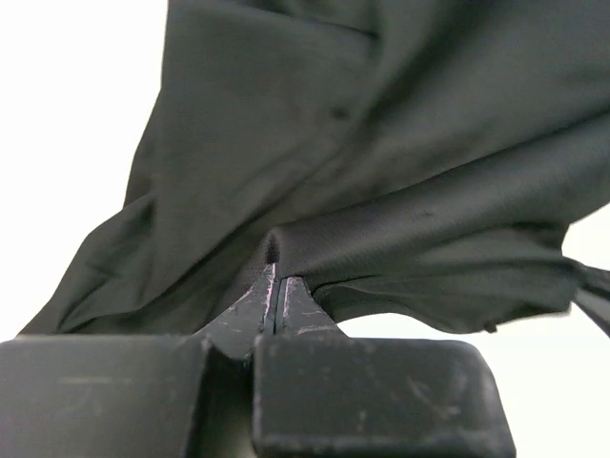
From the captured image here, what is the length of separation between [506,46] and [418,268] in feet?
0.391

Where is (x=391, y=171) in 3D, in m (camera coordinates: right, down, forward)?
(0.048, -0.031, 0.192)

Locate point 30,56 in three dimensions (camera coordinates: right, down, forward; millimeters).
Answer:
(-149, -98, 206)

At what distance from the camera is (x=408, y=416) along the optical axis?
30mm

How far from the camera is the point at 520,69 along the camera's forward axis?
18.5 cm

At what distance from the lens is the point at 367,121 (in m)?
0.191

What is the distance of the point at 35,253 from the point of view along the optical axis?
222mm

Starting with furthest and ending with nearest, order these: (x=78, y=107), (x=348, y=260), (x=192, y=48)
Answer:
(x=78, y=107), (x=192, y=48), (x=348, y=260)

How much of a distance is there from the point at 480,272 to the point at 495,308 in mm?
28

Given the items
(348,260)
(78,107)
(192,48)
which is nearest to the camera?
(348,260)

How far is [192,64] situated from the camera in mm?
188

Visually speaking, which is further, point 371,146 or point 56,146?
point 56,146

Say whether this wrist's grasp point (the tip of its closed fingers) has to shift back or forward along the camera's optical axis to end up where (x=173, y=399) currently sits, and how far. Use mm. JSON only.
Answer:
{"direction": "back", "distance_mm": 116}

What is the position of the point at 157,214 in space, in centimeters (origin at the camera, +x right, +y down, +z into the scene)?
(-7.4, -1.0, 19.7)

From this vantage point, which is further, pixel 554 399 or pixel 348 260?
pixel 554 399

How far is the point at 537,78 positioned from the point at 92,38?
0.770 ft

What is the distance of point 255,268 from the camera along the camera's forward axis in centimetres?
18.8

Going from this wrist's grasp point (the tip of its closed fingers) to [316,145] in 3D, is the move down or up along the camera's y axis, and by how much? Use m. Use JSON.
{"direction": "up", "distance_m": 0.061}

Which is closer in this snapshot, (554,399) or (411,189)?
(411,189)

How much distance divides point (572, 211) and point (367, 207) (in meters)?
0.110

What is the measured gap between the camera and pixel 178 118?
0.624ft

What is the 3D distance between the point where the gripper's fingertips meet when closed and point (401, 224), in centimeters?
6.2

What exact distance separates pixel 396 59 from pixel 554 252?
0.413 feet

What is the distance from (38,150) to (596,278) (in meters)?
0.297

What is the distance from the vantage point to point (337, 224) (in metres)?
0.181

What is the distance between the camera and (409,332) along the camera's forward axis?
22.1 cm

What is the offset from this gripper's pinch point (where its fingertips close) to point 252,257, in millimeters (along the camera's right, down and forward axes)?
(-19, -4, 47)
